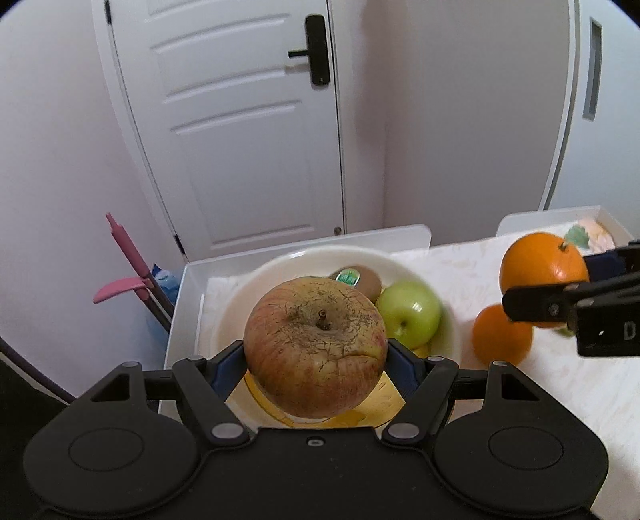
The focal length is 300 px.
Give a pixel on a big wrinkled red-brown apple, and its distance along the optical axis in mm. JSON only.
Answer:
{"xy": [316, 344], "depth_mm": 117}

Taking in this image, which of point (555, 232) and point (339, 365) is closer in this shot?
point (339, 365)

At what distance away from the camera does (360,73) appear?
35.40 inches

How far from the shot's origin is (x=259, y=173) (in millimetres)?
1125

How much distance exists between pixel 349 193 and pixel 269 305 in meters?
1.195

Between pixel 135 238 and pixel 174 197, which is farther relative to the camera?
pixel 174 197

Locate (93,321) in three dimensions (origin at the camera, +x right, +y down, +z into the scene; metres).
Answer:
(-0.621, 0.122, 0.648)

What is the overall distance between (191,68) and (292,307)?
1.078m

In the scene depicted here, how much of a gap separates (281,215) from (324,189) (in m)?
0.215

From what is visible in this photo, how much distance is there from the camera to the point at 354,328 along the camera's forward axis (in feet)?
0.413

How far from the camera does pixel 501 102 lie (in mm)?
428

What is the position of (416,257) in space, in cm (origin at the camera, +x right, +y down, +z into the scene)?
(11.2, -2.2, 32.6)

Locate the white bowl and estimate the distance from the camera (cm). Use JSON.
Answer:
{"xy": [240, 304], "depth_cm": 26.6}

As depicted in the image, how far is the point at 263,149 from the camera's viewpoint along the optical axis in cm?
105.6

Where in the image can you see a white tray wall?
(304, 240)

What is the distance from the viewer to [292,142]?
105.5 centimetres

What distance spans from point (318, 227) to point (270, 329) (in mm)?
1256

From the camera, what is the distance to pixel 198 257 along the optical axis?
134.7cm

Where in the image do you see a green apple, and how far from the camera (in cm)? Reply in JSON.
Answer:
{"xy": [408, 312], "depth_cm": 21.6}

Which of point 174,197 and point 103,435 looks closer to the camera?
point 103,435

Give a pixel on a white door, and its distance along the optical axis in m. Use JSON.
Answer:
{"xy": [240, 120], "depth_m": 0.963}

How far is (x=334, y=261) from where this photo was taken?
0.987ft
